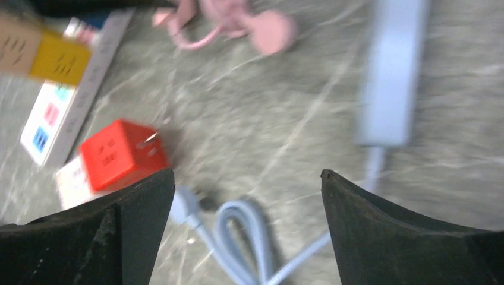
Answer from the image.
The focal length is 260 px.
1. Would a line sliding down from the top of the photo reach the block seen at (123, 157) before the pink power strip? Return JSON.
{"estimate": "no"}
2. Suppose something hits the block seen at (123, 157) on the side opposite the pink power strip. Does the block seen at (123, 157) move left or right in the image? Return JSON.
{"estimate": "right"}
3. If I want to set a napkin beside the pink power strip on the side away from the block seen at (123, 157), which side of the pink power strip is that in the image, right or left? Return JSON.
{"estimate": "right"}
